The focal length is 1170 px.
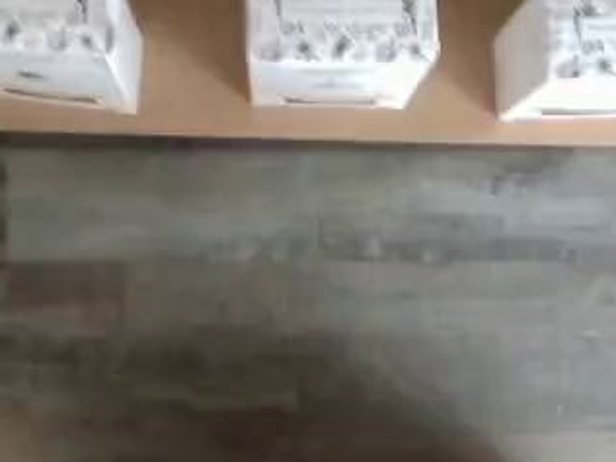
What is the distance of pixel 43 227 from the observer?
98.8 cm

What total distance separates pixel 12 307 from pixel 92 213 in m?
0.103

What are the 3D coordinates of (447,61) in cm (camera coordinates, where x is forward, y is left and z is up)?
(92.7, -10.9, 13.2)

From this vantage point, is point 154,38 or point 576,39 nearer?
point 576,39

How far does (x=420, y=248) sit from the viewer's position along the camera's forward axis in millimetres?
996

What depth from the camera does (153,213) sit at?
0.992 meters

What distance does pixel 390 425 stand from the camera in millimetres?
984

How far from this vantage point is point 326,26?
2.455ft

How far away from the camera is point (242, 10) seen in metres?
0.930

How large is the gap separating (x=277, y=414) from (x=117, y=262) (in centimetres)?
18.6

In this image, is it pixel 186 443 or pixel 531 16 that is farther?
pixel 186 443

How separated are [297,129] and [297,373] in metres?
0.207

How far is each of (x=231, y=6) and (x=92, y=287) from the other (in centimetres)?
26.0

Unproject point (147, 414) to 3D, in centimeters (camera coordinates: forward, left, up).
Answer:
(97.9, 13.5, -15.4)

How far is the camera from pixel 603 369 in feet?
3.258

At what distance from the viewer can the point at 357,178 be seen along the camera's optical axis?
1000mm

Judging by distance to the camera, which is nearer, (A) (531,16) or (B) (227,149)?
(A) (531,16)

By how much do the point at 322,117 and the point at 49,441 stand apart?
13.90 inches

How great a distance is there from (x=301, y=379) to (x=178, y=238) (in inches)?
6.21

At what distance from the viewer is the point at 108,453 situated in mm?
975

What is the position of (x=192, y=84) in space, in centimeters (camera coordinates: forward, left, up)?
(92.5, 9.1, 11.5)
